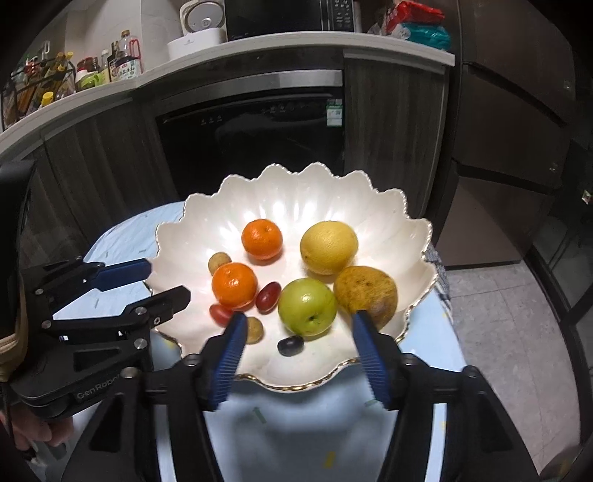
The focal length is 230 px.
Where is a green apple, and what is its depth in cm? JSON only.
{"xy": [307, 306], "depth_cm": 16.8}
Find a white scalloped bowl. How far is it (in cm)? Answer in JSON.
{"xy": [200, 222], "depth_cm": 27.0}
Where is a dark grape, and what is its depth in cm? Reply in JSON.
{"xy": [291, 345], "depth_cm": 17.0}
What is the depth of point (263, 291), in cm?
21.2
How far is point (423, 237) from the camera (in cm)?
18.9
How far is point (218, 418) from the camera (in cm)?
14.5
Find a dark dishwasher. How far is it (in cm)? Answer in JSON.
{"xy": [252, 141], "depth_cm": 62.2}
